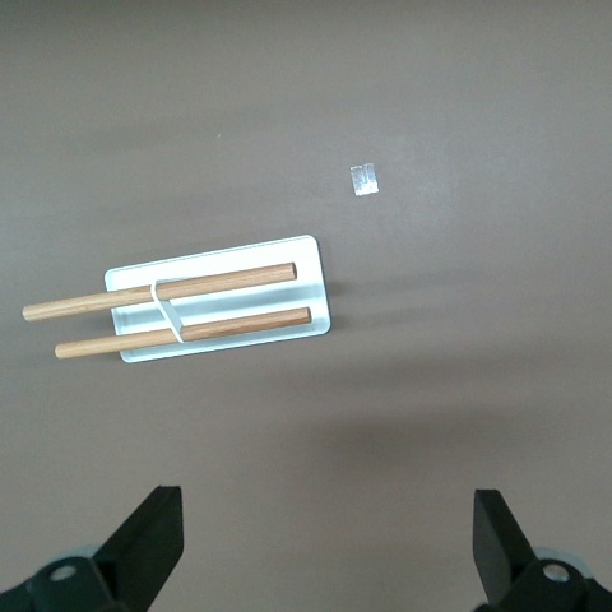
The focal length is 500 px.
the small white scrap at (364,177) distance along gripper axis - 14 inches
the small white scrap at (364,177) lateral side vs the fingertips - right
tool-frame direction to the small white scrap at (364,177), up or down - up
